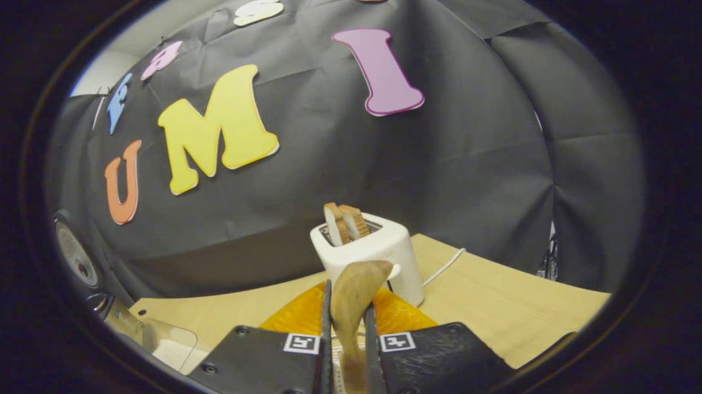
distance camera the point at column 292, row 339
Use centimetres. A rough figure will do. Use a full sentence.
=> The point at column 292, row 339 appears at a camera distance of 6 centimeters.
distance from camera to the point at column 213, row 305, in centimetres? A rough figure will do. Use a full sentence.
=> Measured from the camera, the point at column 213, row 305 is 39 centimeters away.
Say how far the point at column 320, row 74 is from the point at column 213, row 305. Use centimetres. A rough figure will do. Use a full sentence.
=> In the real scene, the point at column 320, row 74 and the point at column 213, row 305 are separated by 74 centimeters, point to point.
The point at column 255, row 156 vs the point at column 401, row 185, which is nearer the lens? Use a full sentence.
=> The point at column 255, row 156 and the point at column 401, row 185 differ in depth, and the closer of them is the point at column 255, row 156.
depth of the point at column 412, row 162
Use centimetres. A rough figure will do. Use a full sentence.
=> The point at column 412, row 162 is at a depth of 48 centimeters.
Is the point at column 378, row 314 nearer to the point the photo was taken from than the point at column 320, row 74? True or false?
=> true
What is the direct line distance between the point at column 255, row 156 and the point at column 292, row 339, in centimetres? A rough figure will do. Use a full sentence.
=> The straight-line distance between the point at column 255, row 156 and the point at column 292, row 339 is 44 centimeters.
